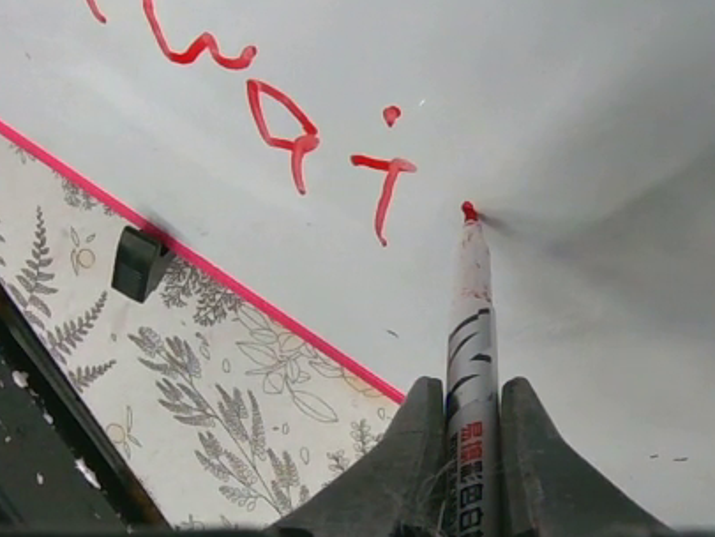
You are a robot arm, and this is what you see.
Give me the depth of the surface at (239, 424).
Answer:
32 cm.
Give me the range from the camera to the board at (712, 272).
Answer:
16 cm.
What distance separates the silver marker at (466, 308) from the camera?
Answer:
16 cm.
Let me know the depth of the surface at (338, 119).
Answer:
20 cm.
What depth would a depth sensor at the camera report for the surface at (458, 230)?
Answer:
20 cm.
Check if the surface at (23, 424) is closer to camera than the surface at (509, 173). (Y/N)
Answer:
N.
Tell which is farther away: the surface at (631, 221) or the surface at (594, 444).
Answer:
The surface at (594, 444).
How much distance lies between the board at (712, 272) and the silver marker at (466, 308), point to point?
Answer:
6 cm.
